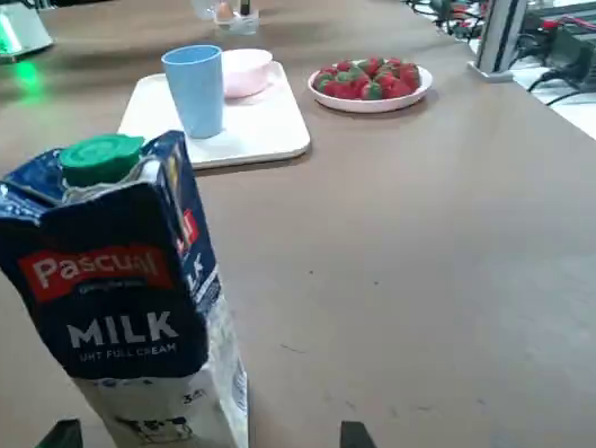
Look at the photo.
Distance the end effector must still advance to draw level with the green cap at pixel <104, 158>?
~2.1 cm
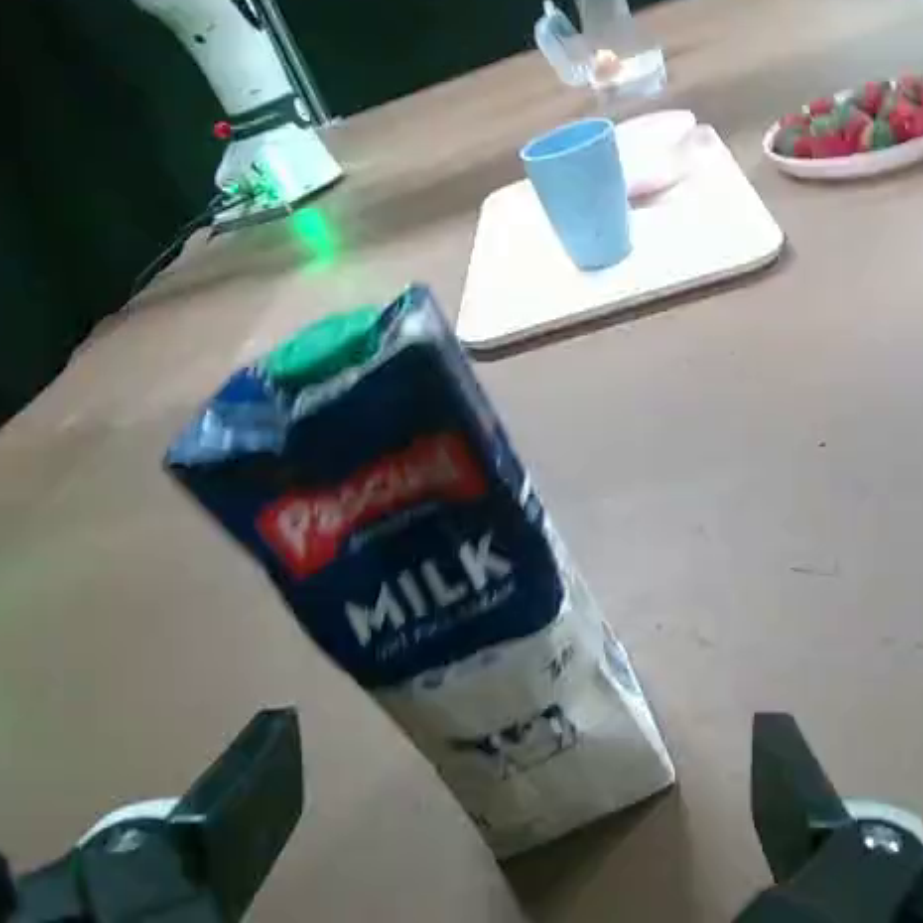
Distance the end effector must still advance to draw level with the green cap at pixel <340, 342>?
~4.7 cm
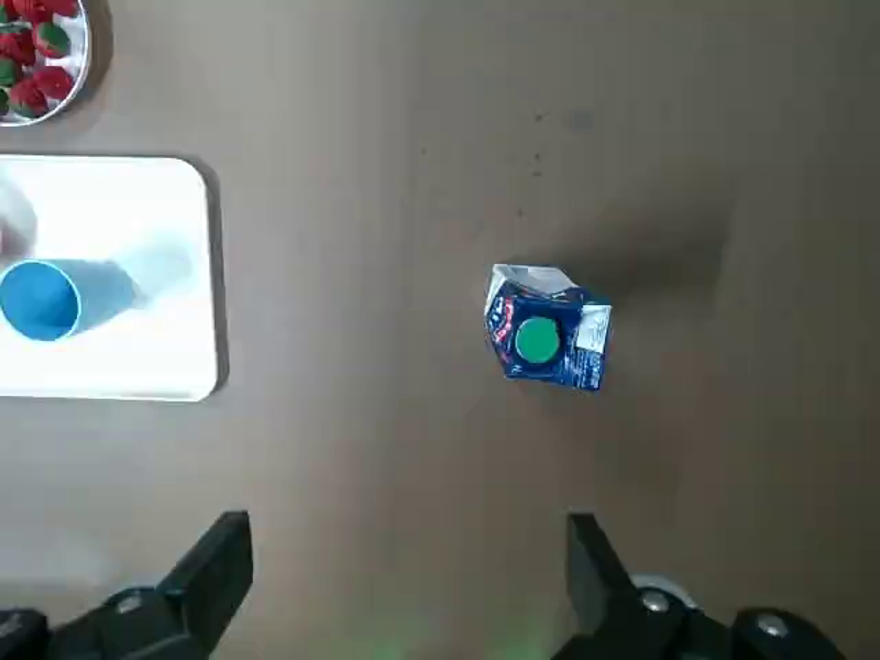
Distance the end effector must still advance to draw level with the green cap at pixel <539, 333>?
~24.5 cm
